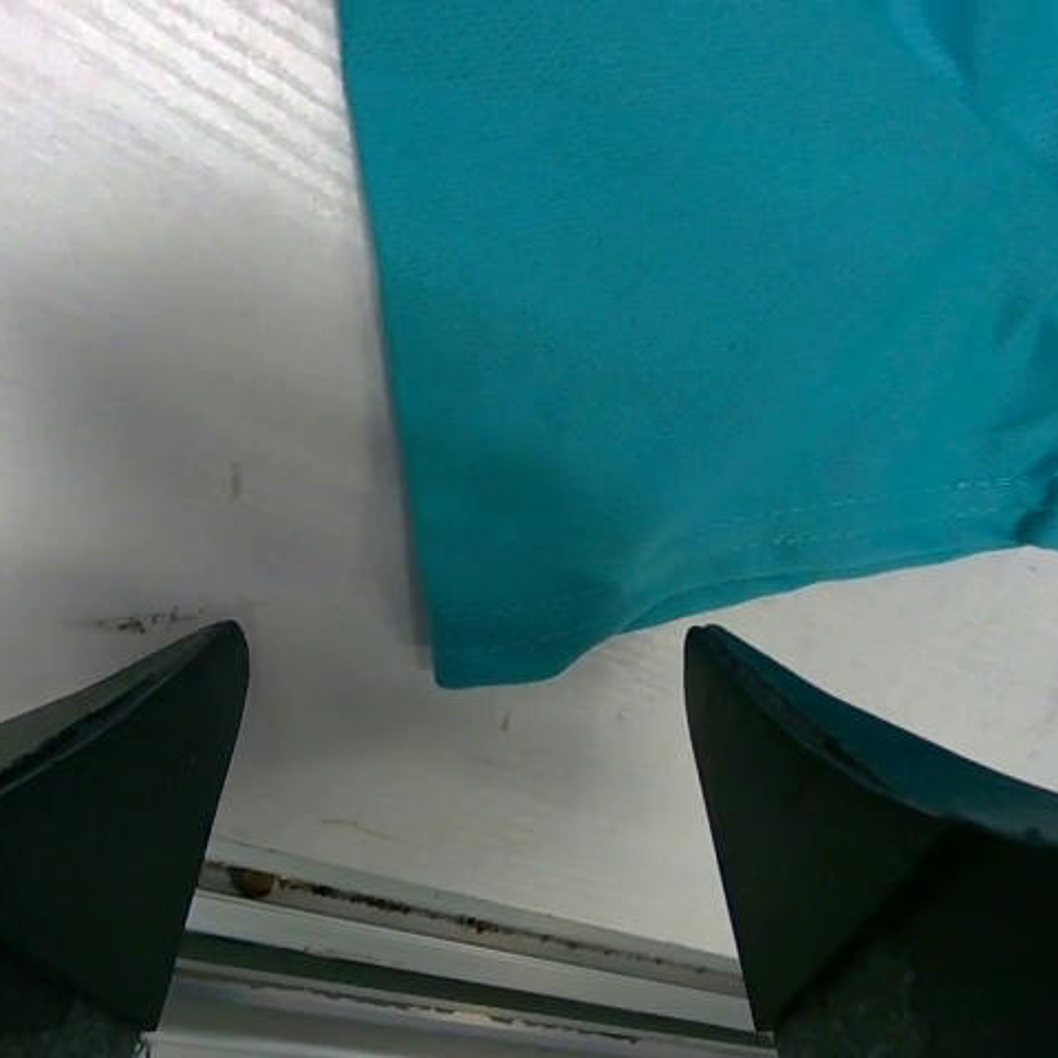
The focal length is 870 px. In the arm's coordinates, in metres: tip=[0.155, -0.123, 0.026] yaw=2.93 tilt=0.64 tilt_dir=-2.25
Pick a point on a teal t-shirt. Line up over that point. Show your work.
Teal t-shirt: at (746, 318)
Going straight down, the gripper lands at: (450, 618)
Error right in the picture ≈ 0.054 m
Error up in the picture ≈ 0.053 m
Picture right, in the arm's axes = (cos(yaw), sin(yaw)) = (cos(2.93), sin(2.93)) = (-0.978, 0.210)
Picture up, in the arm's axes = (-sin(yaw), cos(yaw)) = (-0.210, -0.978)
Move = error right · picture right + error up · picture up = 0.054 · (-0.978, 0.210) + 0.053 · (-0.210, -0.978) = (-0.064, -0.040) m
New position = tip + move = (0.155, -0.123) + (-0.064, -0.040) = (0.091, -0.163) m
Distance to move = √((-0.064)² + (-0.040)²) = 0.075 m
Lined up already (within 0.02 m)? 0.075 ≥ 0.02, so no
